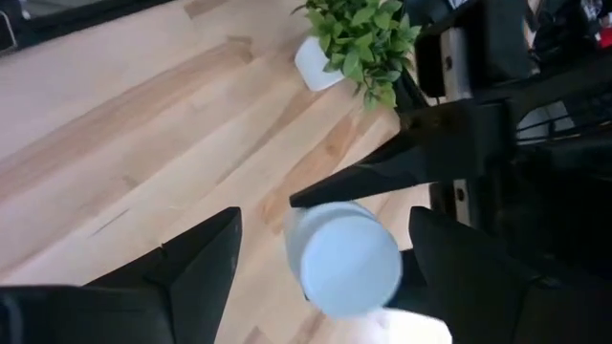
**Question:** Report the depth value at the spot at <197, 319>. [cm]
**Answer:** 7.1 cm.

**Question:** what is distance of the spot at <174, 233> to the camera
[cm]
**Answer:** 28.7 cm.

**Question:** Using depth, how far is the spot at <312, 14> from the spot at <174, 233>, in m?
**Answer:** 0.260 m.

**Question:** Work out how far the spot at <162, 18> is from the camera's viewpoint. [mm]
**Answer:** 328 mm.

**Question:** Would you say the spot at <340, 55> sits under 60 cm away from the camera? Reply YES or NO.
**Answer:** YES.

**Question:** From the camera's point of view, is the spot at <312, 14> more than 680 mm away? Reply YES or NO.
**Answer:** NO.

